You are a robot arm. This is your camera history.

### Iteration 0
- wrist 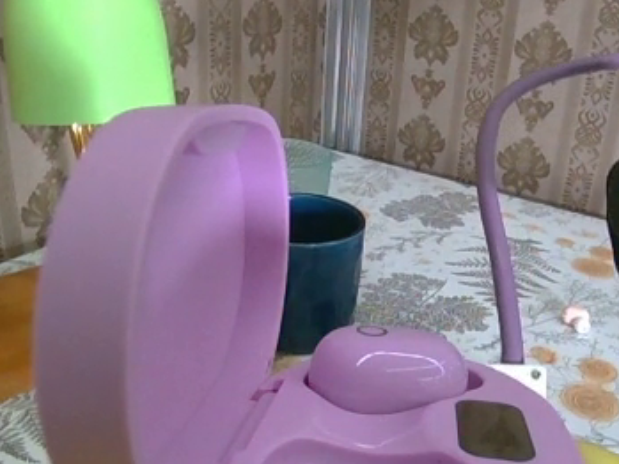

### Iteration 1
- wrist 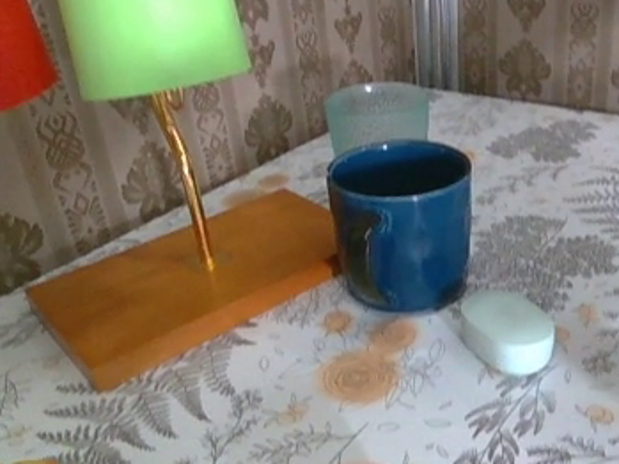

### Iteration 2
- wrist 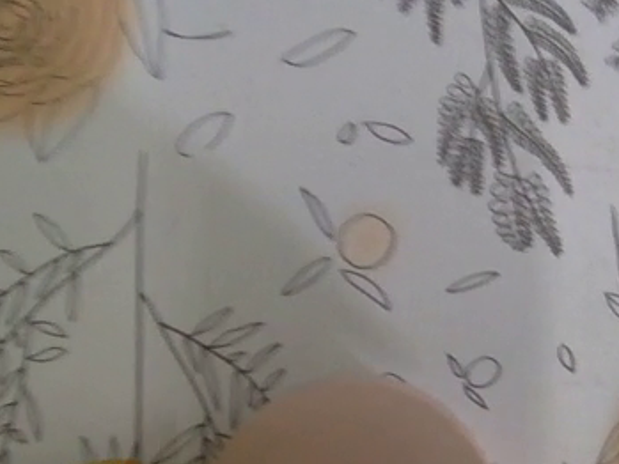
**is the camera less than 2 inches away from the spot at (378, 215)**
Nope.

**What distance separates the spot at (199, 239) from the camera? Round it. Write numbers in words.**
Five inches.

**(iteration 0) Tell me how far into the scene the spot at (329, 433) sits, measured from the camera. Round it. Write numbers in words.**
Three inches.

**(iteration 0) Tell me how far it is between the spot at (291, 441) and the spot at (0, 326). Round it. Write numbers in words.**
Seventeen inches.

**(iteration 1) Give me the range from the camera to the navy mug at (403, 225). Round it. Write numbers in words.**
Fifteen inches.

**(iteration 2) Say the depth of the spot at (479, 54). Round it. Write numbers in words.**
Five inches.

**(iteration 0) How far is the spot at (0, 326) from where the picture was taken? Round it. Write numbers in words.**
Eighteen inches.

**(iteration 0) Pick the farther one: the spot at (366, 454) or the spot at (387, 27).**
The spot at (387, 27).

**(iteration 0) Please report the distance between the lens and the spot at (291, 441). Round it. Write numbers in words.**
Three inches.

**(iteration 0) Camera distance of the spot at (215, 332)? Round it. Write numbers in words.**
Four inches.

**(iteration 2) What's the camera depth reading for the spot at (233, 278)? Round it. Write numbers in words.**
Five inches.

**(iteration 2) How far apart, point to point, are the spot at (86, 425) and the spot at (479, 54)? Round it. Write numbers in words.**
Four inches.

